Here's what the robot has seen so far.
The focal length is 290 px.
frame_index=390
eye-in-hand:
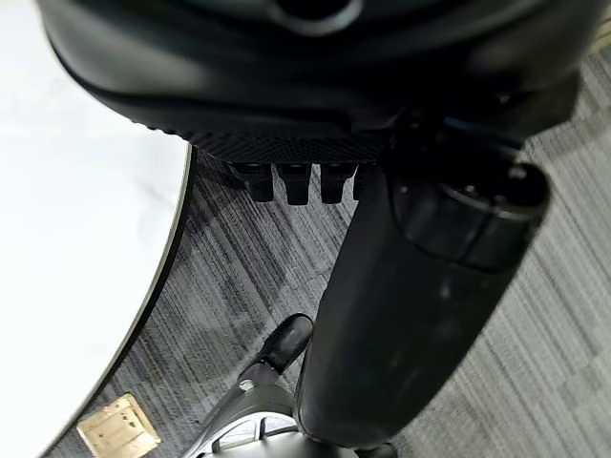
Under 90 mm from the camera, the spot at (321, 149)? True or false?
true

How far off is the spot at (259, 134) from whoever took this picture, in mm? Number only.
63

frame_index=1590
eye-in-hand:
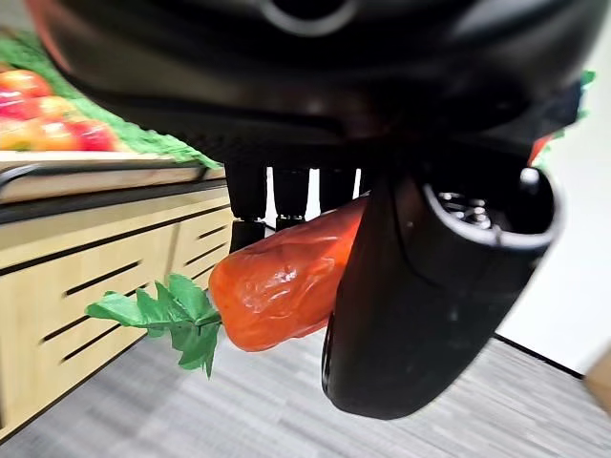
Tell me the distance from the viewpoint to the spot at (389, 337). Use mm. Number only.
66

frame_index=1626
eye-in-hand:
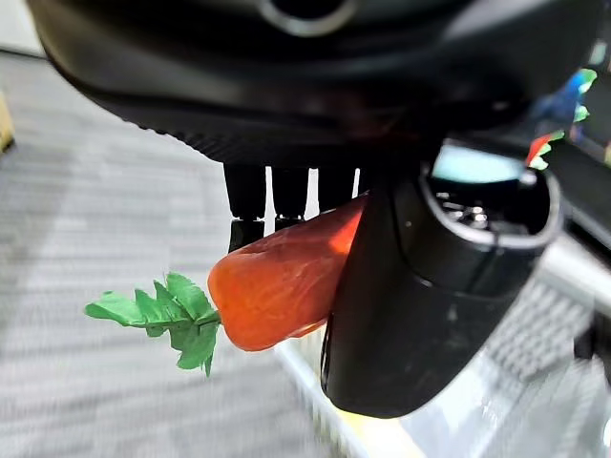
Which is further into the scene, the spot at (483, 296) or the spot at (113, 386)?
spot at (113, 386)

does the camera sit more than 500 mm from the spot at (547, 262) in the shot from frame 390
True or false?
true

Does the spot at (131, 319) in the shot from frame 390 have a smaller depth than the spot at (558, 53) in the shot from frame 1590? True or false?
false

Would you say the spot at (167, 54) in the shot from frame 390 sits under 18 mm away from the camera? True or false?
false

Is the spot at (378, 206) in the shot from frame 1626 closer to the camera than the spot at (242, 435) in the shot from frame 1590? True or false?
true

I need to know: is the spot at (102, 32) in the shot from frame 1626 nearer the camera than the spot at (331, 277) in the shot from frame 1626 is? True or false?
true

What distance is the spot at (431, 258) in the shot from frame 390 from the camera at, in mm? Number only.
47

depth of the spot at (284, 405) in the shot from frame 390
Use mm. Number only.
258

